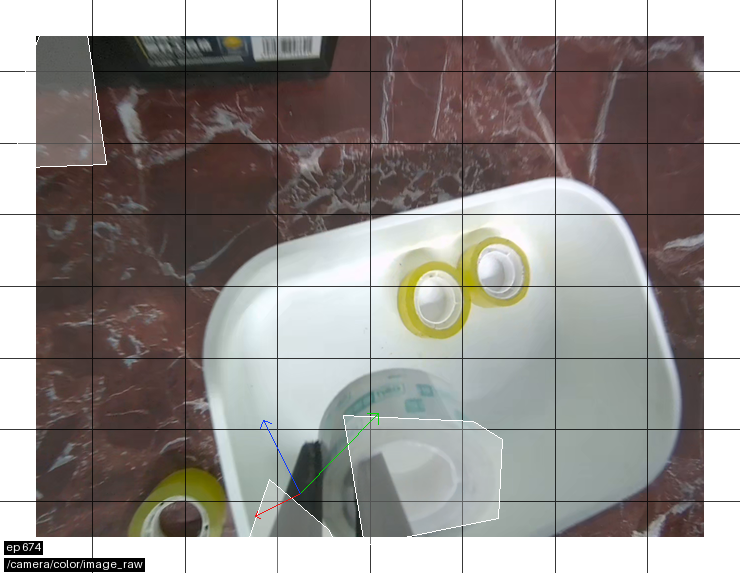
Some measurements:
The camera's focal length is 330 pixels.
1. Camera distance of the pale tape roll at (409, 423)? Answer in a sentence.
That's 8.3 centimeters.
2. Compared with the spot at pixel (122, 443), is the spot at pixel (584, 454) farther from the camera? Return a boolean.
True
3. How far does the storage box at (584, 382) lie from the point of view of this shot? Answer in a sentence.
I'd say 25.6 centimeters.
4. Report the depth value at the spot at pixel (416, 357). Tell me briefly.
Around 23.7 centimeters.
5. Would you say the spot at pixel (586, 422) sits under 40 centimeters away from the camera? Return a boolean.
True
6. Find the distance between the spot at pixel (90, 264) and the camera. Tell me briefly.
19.0 centimeters or so.
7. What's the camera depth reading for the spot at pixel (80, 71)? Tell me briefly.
Roughly 17.4 centimeters from the viewpoint.
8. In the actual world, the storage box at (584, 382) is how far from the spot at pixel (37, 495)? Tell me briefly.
About 35.1 centimeters, straight-line.
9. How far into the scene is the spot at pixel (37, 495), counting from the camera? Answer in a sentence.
The spot at pixel (37, 495) sits about 17.7 centimeters away.
